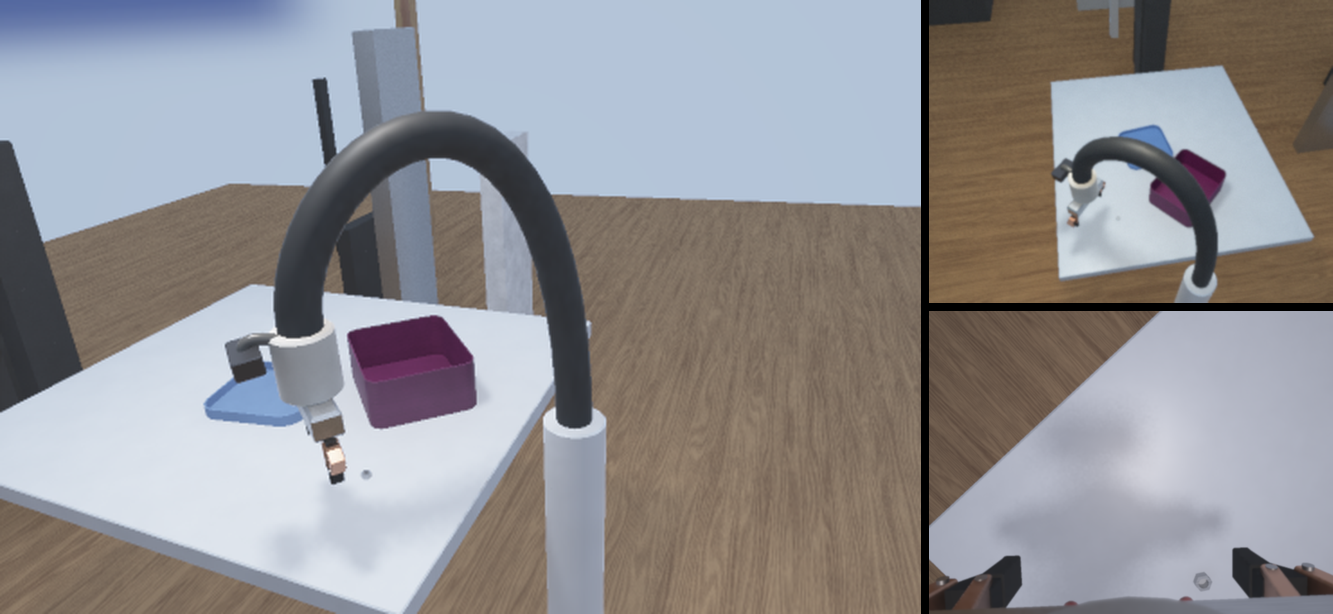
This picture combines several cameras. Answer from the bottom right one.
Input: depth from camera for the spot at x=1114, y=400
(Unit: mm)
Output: I'd say 222 mm.
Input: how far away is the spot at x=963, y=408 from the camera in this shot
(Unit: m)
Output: Somewhere near 0.909 m.
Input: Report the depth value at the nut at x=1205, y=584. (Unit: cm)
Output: About 23.5 cm from the camera.
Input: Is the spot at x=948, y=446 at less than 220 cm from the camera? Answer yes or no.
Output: Yes.
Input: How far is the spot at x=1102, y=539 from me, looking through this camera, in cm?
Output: 23.2 cm.
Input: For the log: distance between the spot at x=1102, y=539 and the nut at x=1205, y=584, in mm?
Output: roughly 96 mm
